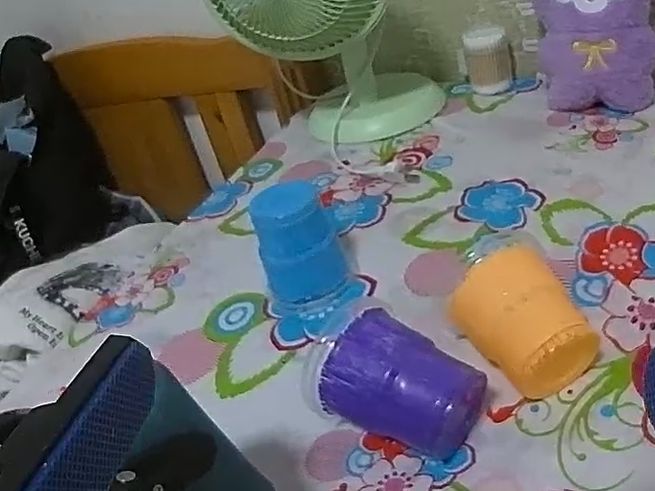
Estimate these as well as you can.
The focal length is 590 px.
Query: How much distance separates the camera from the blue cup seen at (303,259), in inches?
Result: 16.5 in
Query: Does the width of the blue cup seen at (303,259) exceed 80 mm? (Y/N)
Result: N
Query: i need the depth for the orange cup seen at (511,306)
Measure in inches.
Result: 12.3 in
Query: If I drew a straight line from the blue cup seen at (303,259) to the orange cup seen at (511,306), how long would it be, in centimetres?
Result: 16.8 cm
